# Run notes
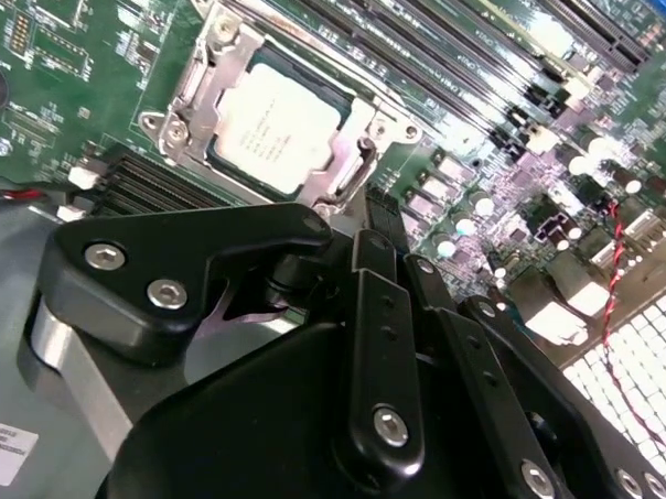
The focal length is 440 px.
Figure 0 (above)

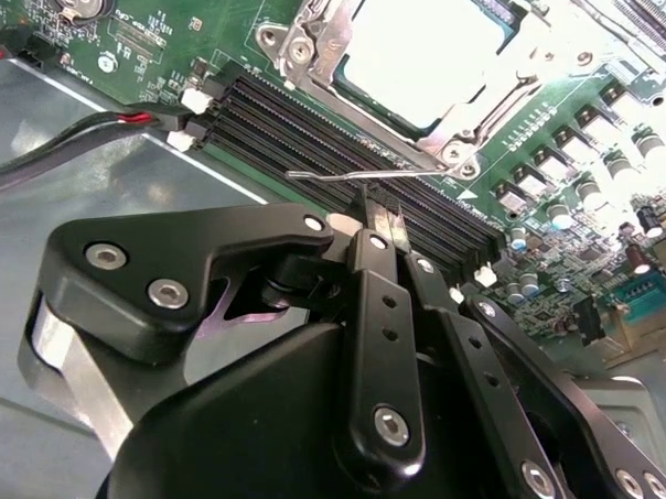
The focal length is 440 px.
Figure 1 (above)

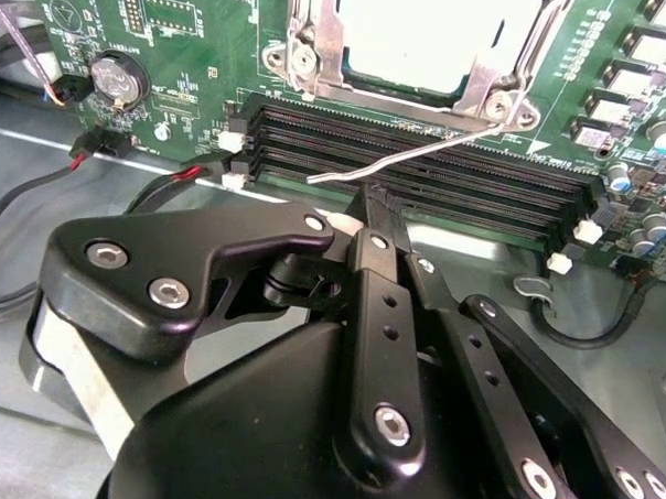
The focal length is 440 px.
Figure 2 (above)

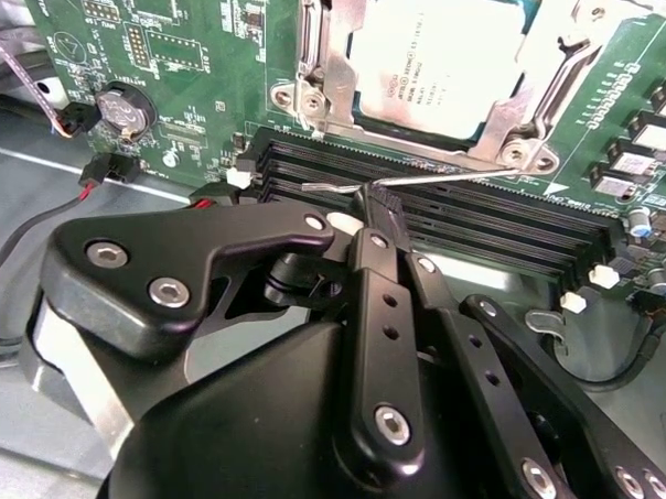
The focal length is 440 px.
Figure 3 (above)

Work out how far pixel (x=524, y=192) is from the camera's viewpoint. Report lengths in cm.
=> 16.2cm
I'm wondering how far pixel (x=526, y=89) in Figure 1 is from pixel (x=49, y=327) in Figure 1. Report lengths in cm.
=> 15.4cm
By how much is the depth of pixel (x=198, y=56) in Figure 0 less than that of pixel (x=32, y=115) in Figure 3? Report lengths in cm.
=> 5.8cm
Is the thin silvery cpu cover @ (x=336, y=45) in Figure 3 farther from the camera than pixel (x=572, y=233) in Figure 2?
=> no
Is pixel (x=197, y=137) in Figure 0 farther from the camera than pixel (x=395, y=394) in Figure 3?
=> yes
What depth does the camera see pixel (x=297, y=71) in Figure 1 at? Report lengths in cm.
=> 15.9cm
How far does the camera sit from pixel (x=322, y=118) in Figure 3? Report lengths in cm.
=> 15.1cm
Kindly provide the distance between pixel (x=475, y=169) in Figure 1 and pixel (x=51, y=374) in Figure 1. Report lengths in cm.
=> 15.8cm
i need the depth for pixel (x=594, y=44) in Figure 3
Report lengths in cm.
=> 11.2cm
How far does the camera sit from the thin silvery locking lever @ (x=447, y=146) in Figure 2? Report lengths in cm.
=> 16.6cm
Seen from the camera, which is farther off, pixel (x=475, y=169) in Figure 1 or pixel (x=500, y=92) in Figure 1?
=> pixel (x=475, y=169) in Figure 1
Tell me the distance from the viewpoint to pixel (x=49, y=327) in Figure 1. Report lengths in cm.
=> 7.5cm
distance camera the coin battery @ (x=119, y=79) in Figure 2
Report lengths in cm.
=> 17.4cm
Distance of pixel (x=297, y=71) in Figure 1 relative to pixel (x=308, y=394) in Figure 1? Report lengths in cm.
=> 12.6cm
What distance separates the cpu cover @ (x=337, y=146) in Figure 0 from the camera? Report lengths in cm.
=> 17.6cm
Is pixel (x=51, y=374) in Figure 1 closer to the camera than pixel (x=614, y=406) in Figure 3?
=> yes
